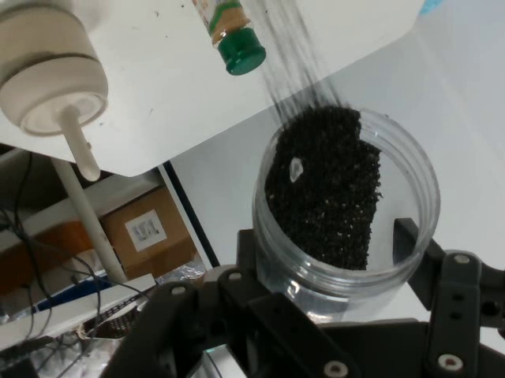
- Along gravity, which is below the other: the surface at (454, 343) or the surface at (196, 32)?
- The surface at (196, 32)
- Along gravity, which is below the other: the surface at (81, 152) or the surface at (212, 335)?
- The surface at (81, 152)
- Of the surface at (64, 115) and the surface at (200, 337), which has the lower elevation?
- The surface at (64, 115)
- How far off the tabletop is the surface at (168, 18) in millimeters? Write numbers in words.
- Zero millimetres
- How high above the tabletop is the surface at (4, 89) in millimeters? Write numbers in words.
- Sixty-one millimetres
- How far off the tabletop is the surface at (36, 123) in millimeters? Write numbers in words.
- Eighty-two millimetres
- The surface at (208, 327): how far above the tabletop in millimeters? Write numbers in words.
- Two hundred sixty-one millimetres
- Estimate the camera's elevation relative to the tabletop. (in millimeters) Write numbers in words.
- Two hundred fifty-one millimetres
